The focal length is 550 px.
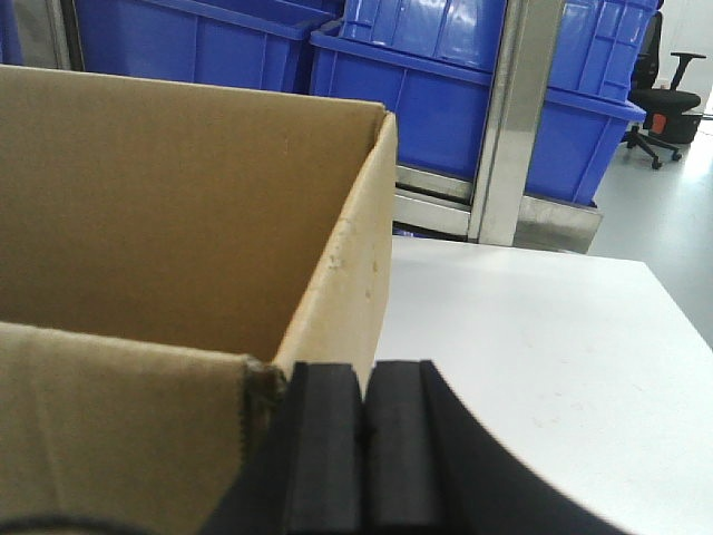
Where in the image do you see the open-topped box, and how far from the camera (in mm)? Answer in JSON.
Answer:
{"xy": [168, 190], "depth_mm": 382}

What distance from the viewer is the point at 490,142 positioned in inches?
28.82

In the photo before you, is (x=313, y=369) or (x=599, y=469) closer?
(x=313, y=369)

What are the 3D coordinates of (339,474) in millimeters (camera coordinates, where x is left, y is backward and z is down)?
(2, -76, 31)

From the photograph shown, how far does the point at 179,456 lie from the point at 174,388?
0.016 metres

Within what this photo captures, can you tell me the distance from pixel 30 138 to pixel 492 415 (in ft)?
1.347

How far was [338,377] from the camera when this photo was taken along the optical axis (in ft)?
0.326

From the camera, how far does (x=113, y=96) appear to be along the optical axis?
14.19 inches

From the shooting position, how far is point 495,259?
2.417 feet

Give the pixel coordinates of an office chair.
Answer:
(668, 100)

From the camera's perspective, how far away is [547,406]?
491mm

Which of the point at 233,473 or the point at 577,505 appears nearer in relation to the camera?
the point at 577,505

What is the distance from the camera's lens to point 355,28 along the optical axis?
2.357 ft

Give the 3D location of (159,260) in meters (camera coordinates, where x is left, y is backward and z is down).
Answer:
(0.144, -0.407, 0.009)

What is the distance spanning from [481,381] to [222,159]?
12.16 inches

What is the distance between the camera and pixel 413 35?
0.727 m

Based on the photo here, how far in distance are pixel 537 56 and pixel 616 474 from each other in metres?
0.483

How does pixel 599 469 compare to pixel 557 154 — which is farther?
pixel 557 154

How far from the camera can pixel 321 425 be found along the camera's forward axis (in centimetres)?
8.6
